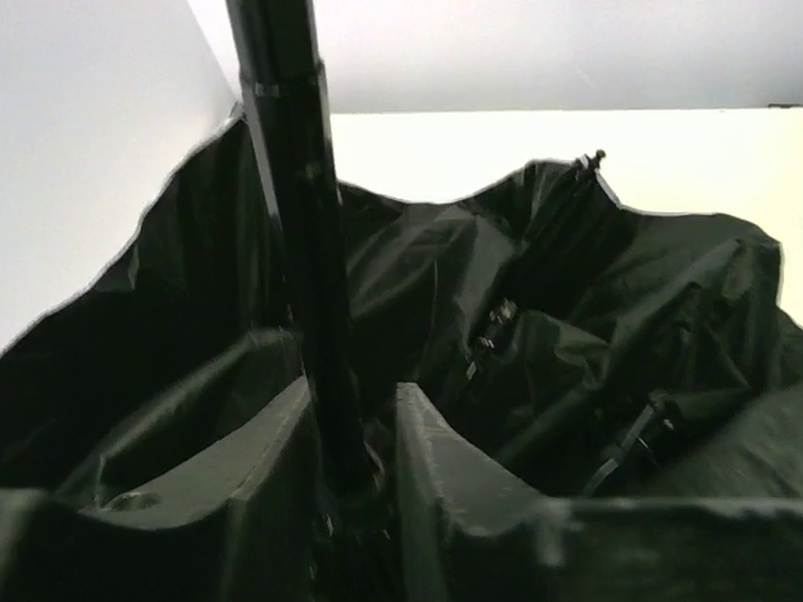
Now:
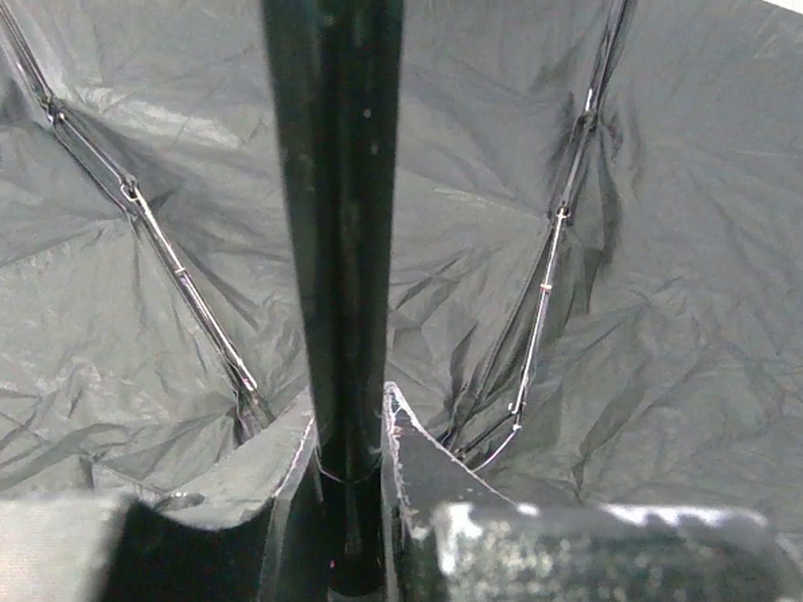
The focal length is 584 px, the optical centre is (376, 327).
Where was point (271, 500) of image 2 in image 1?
on the gripper
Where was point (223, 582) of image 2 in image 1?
on the gripper
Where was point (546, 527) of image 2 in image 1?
on the gripper
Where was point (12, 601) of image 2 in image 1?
on the gripper
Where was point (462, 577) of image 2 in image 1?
on the gripper
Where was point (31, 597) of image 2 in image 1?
on the gripper
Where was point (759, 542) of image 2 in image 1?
on the gripper
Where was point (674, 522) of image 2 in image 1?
on the gripper
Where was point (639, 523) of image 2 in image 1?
on the gripper
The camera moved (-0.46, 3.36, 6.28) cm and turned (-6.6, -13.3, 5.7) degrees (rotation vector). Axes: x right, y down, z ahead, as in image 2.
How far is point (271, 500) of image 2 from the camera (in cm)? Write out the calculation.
Same point in image 1: it moves with the camera, so can't triangulate
Estimated depth ≈ 7.4 cm
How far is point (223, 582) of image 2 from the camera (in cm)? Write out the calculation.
Same point in image 1: it moves with the camera, so can't triangulate
Estimated depth ≈ 5.0 cm
